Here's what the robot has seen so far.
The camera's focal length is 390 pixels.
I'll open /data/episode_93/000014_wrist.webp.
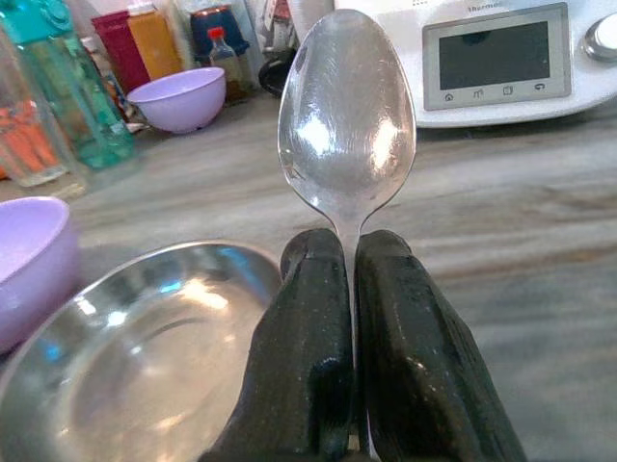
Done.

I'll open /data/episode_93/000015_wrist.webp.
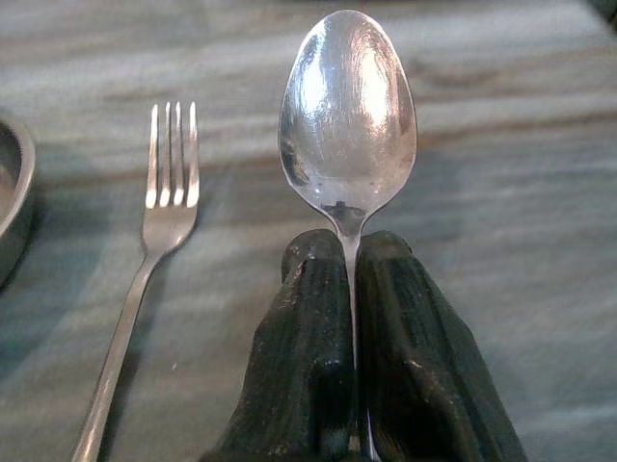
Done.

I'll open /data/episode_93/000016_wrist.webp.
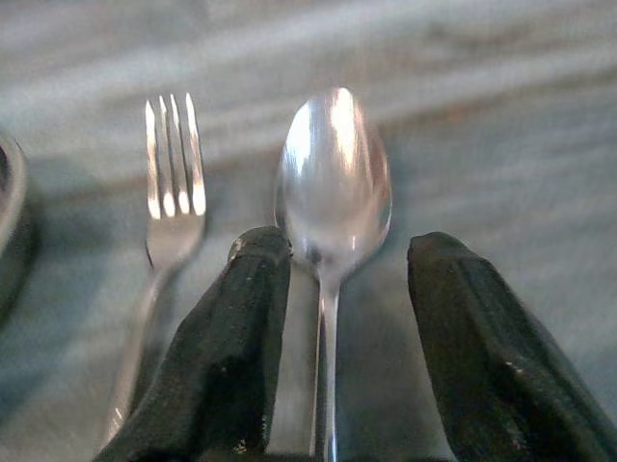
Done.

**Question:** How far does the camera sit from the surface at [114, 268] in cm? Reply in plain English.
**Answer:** I'd estimate 13.8 cm.

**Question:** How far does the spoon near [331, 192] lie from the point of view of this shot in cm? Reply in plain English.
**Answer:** Maybe 13.0 cm.

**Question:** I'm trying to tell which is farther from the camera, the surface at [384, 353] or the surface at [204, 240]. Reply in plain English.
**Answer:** That would be the surface at [204, 240].

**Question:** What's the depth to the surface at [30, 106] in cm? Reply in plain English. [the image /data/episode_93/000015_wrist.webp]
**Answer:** The depth is 21.9 cm.

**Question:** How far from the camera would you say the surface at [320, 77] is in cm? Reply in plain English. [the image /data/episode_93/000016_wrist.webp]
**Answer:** That's 19.2 cm.

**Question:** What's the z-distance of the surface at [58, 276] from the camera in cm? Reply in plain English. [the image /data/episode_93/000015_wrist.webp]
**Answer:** 14.2 cm, roughly.

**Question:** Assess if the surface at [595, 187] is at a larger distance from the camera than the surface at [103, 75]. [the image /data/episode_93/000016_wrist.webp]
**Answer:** No

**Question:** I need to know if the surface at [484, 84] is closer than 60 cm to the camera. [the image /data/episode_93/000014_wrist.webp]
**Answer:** Yes

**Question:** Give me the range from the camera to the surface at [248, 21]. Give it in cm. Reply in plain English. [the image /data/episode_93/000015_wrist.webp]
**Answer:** About 26.6 cm from the camera.

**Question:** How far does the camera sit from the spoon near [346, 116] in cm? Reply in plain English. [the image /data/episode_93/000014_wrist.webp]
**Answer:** Roughly 11.6 cm.

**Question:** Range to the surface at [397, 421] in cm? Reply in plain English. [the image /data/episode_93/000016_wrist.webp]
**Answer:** Close to 9.4 cm.

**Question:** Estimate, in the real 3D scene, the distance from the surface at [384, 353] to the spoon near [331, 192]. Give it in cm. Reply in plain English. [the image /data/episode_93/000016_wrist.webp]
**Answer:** ~5.4 cm

